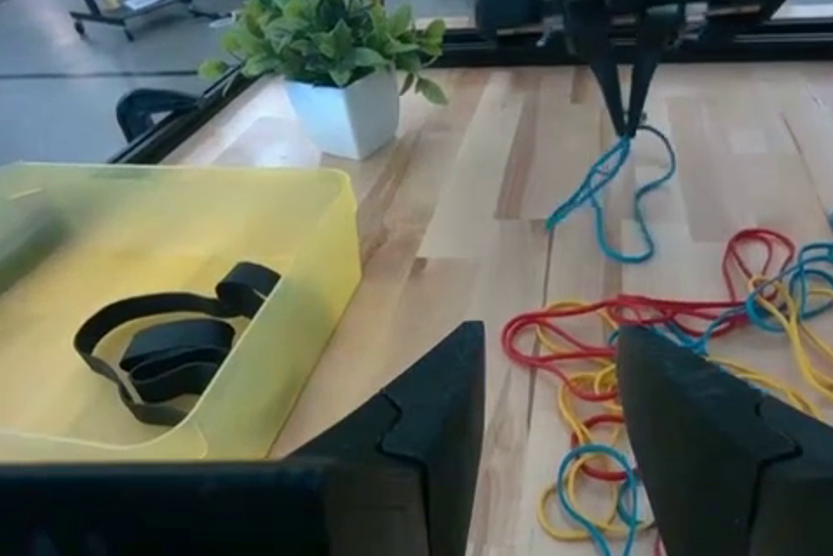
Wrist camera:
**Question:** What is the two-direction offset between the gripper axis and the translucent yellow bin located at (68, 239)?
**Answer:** It's 12 in to the left and 3 in down in the gripper's frame.

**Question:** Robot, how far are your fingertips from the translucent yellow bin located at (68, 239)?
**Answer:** About 17 in straight-line.

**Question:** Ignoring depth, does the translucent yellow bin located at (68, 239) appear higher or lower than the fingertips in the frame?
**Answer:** The translucent yellow bin located at (68, 239) is higher in the frame.

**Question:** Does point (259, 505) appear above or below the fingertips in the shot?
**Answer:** In the shot, point (259, 505) is below the fingertips.

